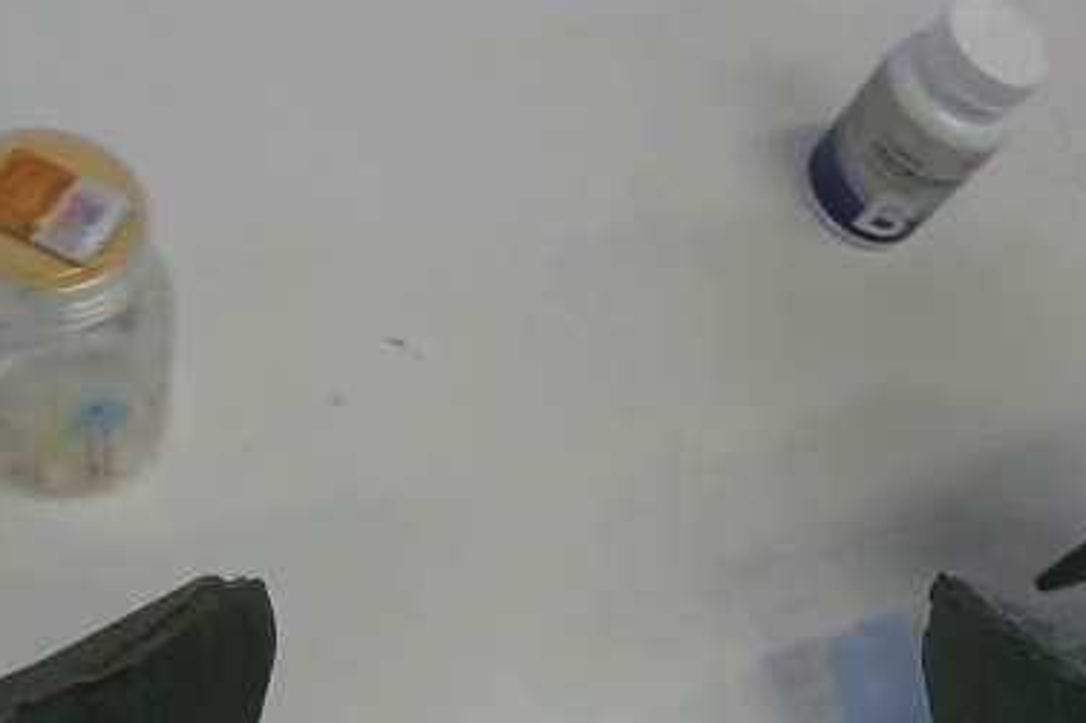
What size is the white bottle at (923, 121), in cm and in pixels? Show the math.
True size ≈ 9.2 cm
Opposite edges: (825, 219), (1023, 22)
Size in the image = sqrt((1023 - 825)^2 + (219 - 22)^2) = 279 px
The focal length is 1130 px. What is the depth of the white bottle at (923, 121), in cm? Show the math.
Distance = focal length * true size / size in the image = 1130 * 9.2 / 279 = 37.3 cm
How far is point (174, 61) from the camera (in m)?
0.357
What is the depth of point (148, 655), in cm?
11.2
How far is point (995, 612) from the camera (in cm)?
12.5
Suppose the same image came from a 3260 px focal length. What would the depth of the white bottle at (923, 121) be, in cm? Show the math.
Distance = focal length * true size / size in the image = 3260 * 9.2 / 279 = 107.5 cm
